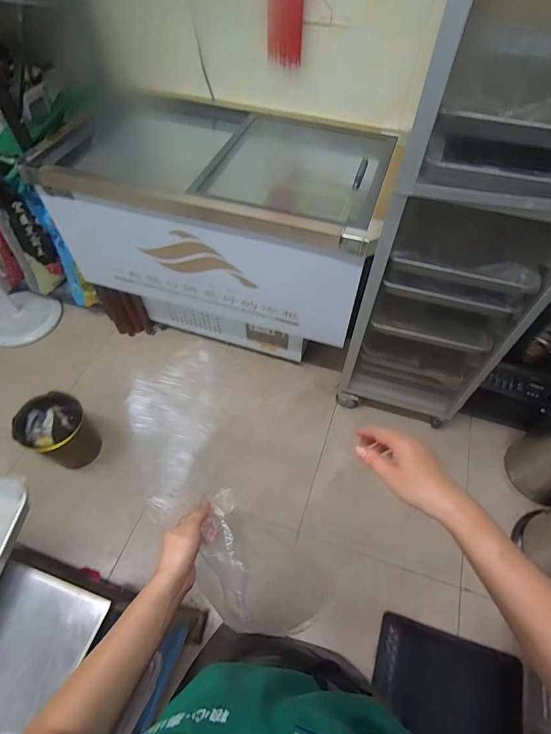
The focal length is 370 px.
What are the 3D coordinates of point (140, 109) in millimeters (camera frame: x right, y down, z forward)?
(-516, -981, 1504)

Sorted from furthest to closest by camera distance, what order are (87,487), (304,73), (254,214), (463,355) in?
(87,487), (304,73), (463,355), (254,214)

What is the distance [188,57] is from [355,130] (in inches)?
26.83

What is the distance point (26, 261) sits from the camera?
1878mm

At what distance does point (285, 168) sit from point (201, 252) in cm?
57.6

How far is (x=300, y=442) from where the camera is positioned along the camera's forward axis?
5.095 ft

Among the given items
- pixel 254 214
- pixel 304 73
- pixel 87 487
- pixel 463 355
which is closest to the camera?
pixel 254 214

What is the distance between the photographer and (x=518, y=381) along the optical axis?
1.516m

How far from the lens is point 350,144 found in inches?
58.15

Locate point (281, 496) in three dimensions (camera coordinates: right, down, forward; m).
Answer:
(0.024, 0.507, 1.426)

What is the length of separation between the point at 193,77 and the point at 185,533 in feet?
5.550

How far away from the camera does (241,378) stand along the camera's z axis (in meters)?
1.653

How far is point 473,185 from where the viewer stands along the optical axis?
835 mm

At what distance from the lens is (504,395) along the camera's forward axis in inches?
61.37

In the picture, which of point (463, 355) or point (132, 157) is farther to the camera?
point (132, 157)

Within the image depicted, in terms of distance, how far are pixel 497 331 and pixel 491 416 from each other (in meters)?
0.652

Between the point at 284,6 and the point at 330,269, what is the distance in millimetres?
841

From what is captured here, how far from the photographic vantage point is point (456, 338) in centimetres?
121.2

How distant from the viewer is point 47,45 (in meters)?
1.472

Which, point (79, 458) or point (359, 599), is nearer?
point (359, 599)

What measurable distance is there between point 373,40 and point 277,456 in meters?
1.462

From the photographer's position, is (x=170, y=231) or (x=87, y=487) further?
(x=87, y=487)

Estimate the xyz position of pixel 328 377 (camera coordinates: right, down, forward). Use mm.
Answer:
(255, 56, 1787)
